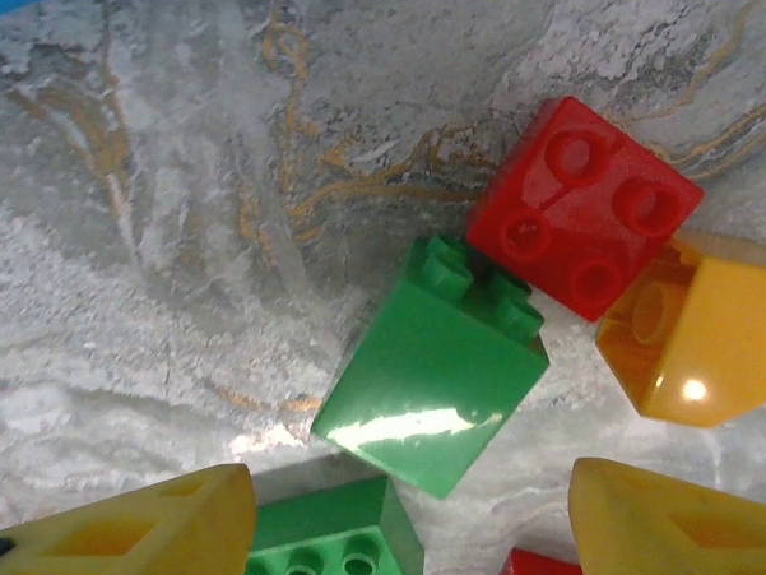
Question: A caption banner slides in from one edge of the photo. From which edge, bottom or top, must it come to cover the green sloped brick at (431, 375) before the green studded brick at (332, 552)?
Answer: top

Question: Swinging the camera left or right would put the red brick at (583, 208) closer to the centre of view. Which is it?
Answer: right

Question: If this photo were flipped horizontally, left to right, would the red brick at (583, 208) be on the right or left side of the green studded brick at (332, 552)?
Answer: left

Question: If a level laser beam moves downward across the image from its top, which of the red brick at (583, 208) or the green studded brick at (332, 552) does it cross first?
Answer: the red brick

